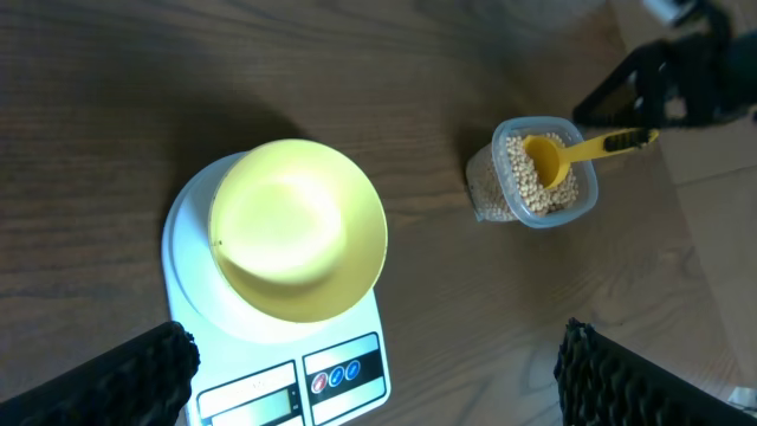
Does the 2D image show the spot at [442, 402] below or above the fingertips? Below.
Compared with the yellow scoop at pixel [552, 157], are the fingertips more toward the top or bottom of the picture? Bottom.
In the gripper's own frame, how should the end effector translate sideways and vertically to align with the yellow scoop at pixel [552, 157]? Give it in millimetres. Right 194 millimetres; down 62 millimetres.
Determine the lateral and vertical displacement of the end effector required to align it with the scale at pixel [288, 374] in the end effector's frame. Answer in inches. Left 2.6 inches; down 6.2 inches.
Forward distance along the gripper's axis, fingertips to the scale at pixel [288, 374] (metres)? About 0.128 metres.
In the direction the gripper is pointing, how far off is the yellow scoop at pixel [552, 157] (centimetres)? About 34.5 centimetres.
